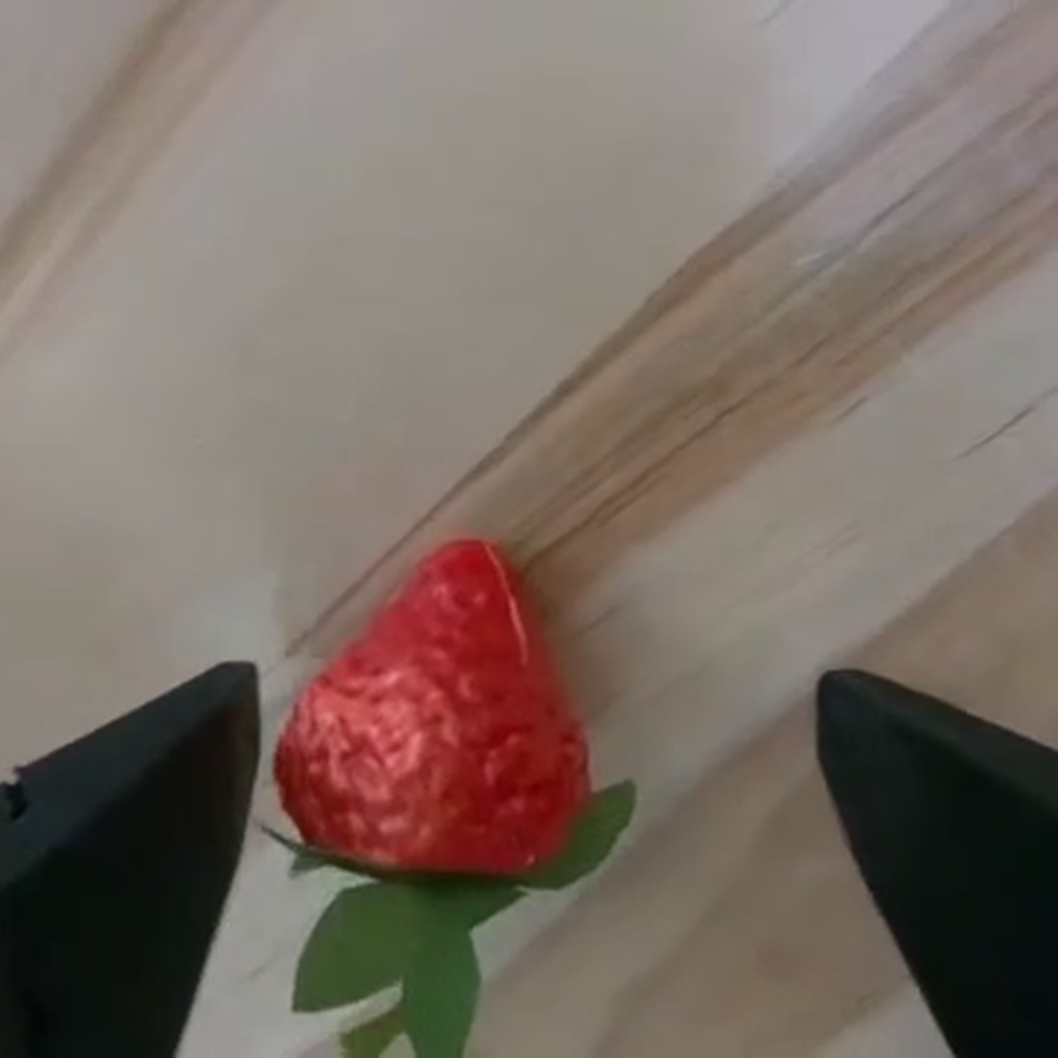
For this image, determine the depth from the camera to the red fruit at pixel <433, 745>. approx. 9.0 centimetres
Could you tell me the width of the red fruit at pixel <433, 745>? approx. 3.1 centimetres
